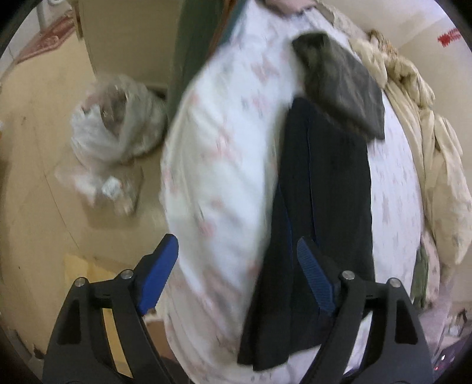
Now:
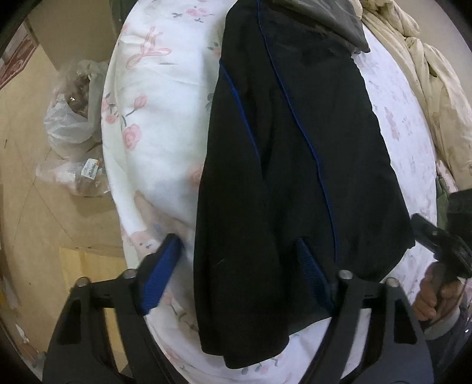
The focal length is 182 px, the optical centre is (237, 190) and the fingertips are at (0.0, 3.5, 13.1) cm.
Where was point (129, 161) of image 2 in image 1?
[203, 246]
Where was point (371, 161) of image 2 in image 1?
[358, 251]
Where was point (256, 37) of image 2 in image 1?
[303, 154]
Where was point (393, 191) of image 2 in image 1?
[368, 271]
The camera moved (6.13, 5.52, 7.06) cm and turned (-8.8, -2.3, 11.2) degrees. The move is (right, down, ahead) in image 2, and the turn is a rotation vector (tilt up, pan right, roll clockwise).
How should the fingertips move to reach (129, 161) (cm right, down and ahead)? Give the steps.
Same point in image 1: (203, 246)
Lens distortion: too large to triangulate
Estimated depth ≈ 11.2 cm
Right of the camera ≈ -7.6 cm
Down from the camera ≈ -2.0 cm
From the fingertips = (right, down, depth) - fingertips = (-7.6, -2.0, 11.2) - (0.0, 3.5, 13.1) = (-7.6, -5.5, -1.9) cm
Between the fingers? no
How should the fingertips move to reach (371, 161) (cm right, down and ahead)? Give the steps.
Same point in image 1: (358, 251)
Lens distortion: too large to triangulate
Estimated depth ≈ 15.7 cm
Right of the camera ≈ 14.7 cm
Down from the camera ≈ -3.2 cm
From the fingertips = (right, down, depth) - fingertips = (14.7, -3.2, 15.7) - (0.0, 3.5, 13.1) = (14.7, -6.7, 2.6) cm
Between the fingers? no
